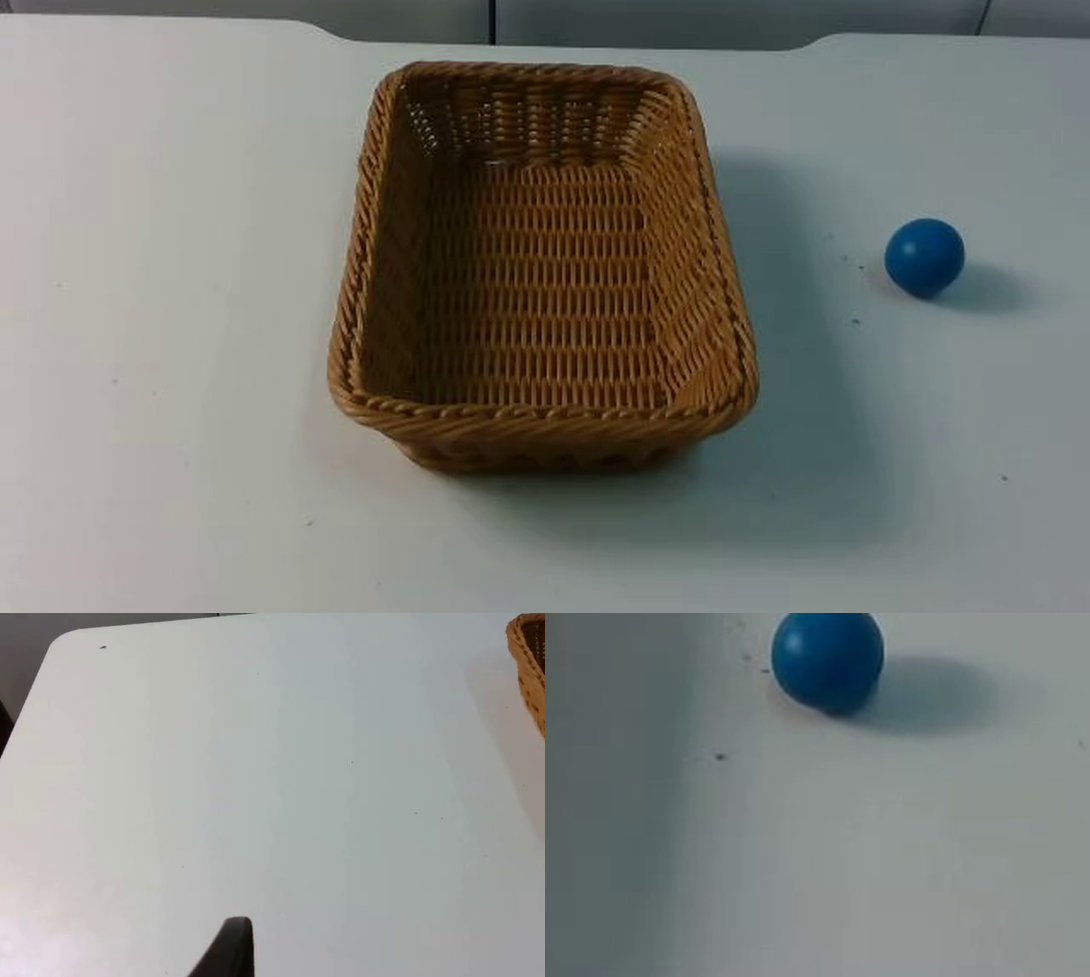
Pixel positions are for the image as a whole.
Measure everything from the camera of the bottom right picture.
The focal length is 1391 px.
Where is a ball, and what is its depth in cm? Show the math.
Pixel: (827, 654)
Opposite edges: (775, 632), (881, 674)
Size in pixels = sqrt((881 - 775)^2 + (674 - 632)^2) = 114 px
Real size: about 4.2 cm
Depth = focal length * real size / size in pixels = 1391 * 4.2 / 114 = 51.2 cm
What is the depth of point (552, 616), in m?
0.575
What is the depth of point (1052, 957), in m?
0.449
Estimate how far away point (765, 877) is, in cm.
47.8
